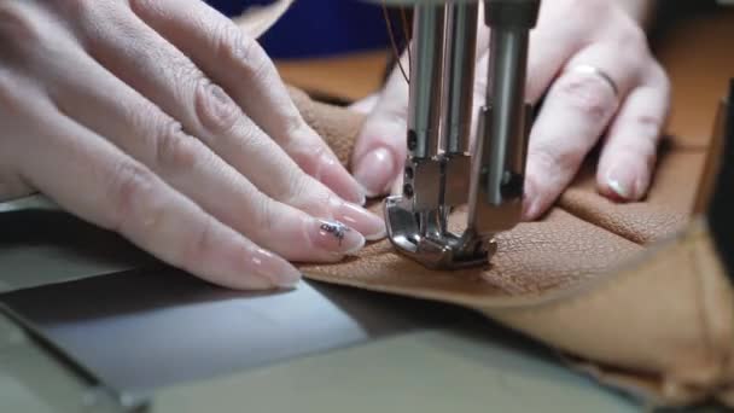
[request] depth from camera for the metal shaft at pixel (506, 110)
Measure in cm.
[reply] 34.1 cm
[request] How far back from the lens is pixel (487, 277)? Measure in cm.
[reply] 35.8 cm
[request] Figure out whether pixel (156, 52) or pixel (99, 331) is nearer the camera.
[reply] Pixel (99, 331)
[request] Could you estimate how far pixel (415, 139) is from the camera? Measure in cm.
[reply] 36.8 cm
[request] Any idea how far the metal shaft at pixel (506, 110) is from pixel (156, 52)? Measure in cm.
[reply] 10.7 cm
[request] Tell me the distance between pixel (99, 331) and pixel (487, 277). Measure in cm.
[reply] 9.6 cm
